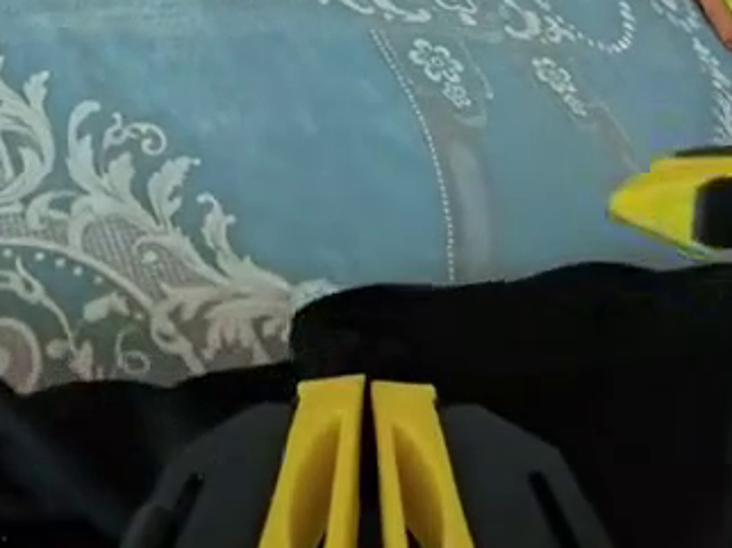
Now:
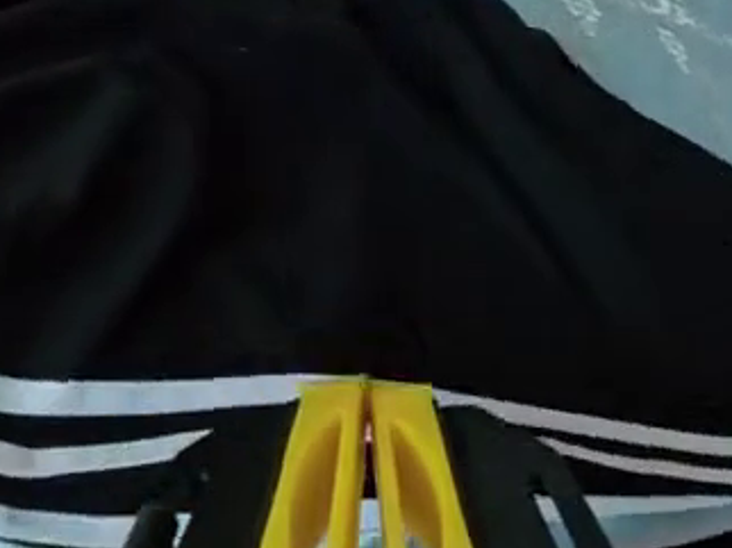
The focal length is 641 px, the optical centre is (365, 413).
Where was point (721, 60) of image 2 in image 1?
[611, 74]
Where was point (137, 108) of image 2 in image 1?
out of view
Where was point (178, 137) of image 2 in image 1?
out of view
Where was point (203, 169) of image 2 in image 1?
out of view
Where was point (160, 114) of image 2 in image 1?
out of view
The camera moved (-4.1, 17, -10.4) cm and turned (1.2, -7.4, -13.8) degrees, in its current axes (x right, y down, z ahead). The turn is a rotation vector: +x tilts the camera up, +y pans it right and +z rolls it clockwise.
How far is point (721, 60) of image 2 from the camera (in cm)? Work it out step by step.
Match in image 1: (611, 74)
Lens distortion: too large to triangulate
Depth ≈ 61.0 cm
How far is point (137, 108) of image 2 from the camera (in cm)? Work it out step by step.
Match in image 1: out of view, so can't triangulate
Depth ≈ 29.2 cm
